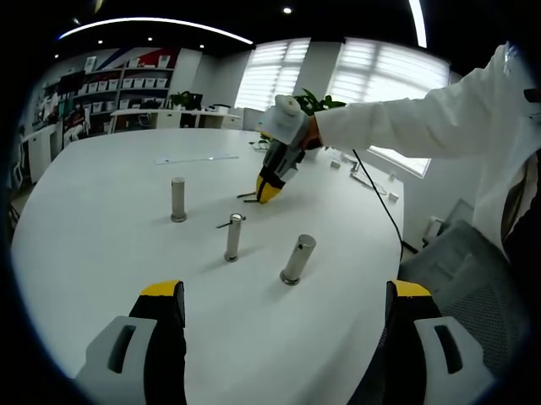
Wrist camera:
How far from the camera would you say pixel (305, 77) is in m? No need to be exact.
2.4 m
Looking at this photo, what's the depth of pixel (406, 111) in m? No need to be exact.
0.2 m
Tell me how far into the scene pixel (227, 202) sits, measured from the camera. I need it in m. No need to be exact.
0.3 m
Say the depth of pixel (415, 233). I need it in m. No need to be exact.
1.9 m
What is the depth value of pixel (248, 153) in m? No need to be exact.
0.7 m
